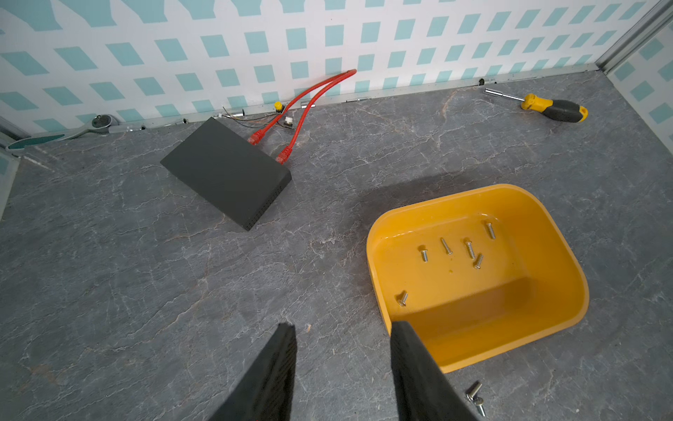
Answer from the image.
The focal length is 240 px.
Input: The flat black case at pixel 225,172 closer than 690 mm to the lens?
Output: Yes
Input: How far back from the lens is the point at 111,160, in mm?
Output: About 358 mm
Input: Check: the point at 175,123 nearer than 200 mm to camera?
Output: No
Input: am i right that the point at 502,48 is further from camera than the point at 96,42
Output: Yes
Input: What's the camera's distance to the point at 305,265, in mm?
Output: About 320 mm
